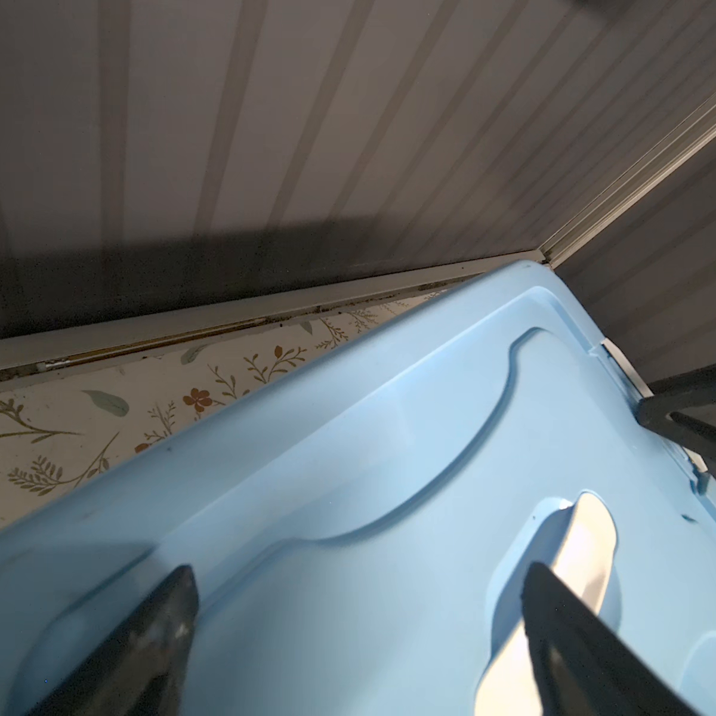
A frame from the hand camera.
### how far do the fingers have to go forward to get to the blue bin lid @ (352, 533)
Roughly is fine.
around 3 cm

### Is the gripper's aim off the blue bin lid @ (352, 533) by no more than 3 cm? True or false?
true

